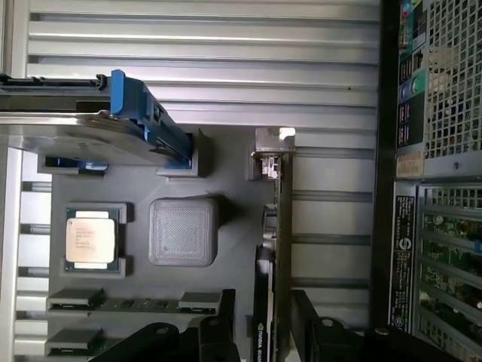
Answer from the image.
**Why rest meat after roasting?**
Resting lets the juices settle back through the meat, so less runs out when it is cut.

**What does the grey block at (184, 231) measure across?**
I'd put it at 2.9 centimetres.

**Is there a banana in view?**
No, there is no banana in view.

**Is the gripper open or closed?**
The gripper is open, with a gap between its fingers.

**How far back from the lens is the square silver processor chip at (89, 243)?**
25.0 centimetres or so.

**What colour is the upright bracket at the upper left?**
The upright bracket at the upper left is blue.

